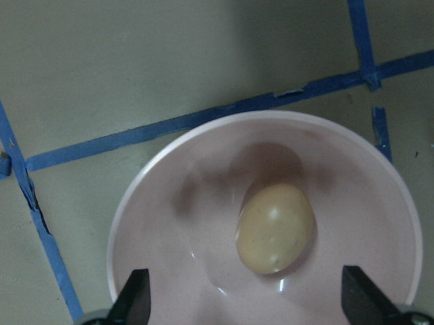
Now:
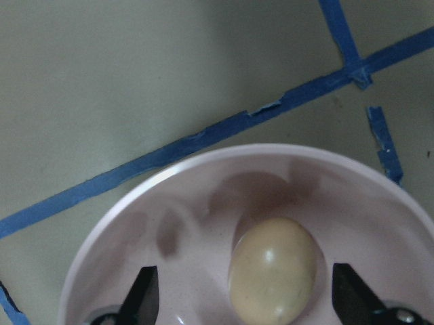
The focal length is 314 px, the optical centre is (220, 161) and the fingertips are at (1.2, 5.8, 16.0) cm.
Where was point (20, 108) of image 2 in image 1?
[83, 58]
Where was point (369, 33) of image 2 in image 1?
[386, 45]
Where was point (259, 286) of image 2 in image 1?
[264, 233]
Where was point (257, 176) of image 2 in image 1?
[272, 146]
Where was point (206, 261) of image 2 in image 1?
[218, 213]
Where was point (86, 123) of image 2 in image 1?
[137, 80]
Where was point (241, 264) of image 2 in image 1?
[250, 215]
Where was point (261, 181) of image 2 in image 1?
[275, 151]
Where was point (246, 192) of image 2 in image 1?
[261, 161]
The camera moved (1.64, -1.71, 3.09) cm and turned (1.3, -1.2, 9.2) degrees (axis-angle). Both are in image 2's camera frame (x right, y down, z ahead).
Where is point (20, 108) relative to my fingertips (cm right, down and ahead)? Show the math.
In image 1: (83, 58)
Lens distortion: small
With the camera's turn undone = (83, 58) rotated by (-1.3, 1.2, -9.2) degrees = (78, 89)
Disparity in x = 78 - 20 = 58 px
Pixels from centre = 78 - 220 = -142 px
Depth = (focal length * move right - pixels from centre * move ahead) / disparity = (314 * 1.64 - (-142) * 3.09) / 58 = (514.96 - (-438.78)) / 58 = 953.74 / 58 = 16.4 cm
Right of the camera = (x - centre x) * depth / focal length = (20 - 220) * 16.4 / 314 = -10.4 cm
Down from the camera = (y - centre y) * depth / focal length = (108 - 161) * 16.4 / 314 = -2.8 cm
Offset = (right, down, depth) - fingertips = (-10.4, -2.8, 16.4) - (1.2, 5.8, 16.0) = (-11.6, -8.6, 0.4) cm
If I closed now, would that point be between the fingertips? no
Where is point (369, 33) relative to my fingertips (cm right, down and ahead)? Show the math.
In image 1: (386, 45)
Lens distortion: small
With the camera's turn undone = (386, 45) rotated by (-1.3, 1.2, -9.2) degrees = (373, 26)
Disparity in y = 26 - 33 = -7 px, too small to triangulate
Depth ~ 16.3 cm
Right of the camera = (x - centre x) * depth / focal length = (369 - 220) * 16.3 / 314 = 7.7 cm
Down from the camera = (y - centre y) * depth / focal length = (33 - 161) * 16.3 / 314 = -6.6 cm
Offset = (right, down, depth) - fingertips = (7.7, -6.6, 16.3) - (1.2, 5.8, 16.0) = (6.5, -12.4, 0.3) cm
If I closed now, would that point be between the fingertips? no
